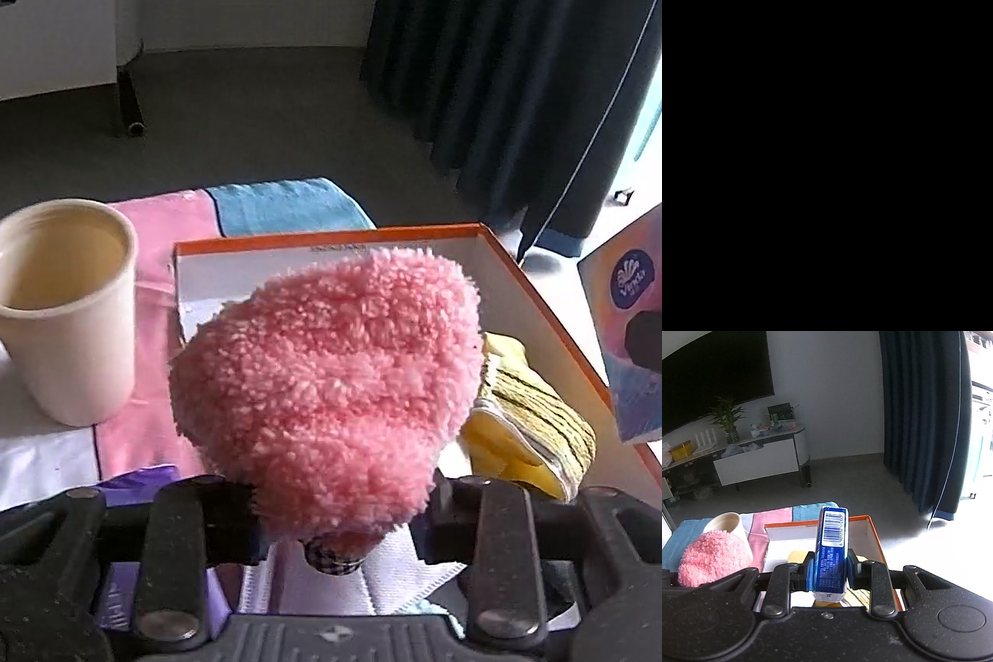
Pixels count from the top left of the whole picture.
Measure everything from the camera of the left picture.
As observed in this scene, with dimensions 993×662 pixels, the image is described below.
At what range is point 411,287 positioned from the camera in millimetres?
121

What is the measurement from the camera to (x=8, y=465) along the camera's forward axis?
26.0 cm

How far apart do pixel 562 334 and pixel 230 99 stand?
123.9cm

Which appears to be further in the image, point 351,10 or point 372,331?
point 351,10

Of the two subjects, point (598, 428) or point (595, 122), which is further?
point (595, 122)

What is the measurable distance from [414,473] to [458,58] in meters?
1.264

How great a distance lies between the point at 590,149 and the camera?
2.998 ft

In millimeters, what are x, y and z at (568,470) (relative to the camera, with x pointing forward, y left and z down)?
(277, -124, 73)

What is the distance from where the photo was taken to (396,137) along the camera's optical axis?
1363 mm

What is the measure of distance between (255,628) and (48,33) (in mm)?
1146

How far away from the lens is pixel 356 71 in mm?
1580

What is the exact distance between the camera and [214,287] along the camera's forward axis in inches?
13.97

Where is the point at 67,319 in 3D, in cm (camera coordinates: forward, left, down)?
(22.8, 11.3, -0.5)

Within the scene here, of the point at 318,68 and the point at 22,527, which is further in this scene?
the point at 318,68

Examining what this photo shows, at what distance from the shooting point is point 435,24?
1225mm

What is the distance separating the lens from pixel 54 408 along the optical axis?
0.276 meters

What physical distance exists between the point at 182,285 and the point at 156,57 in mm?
1402
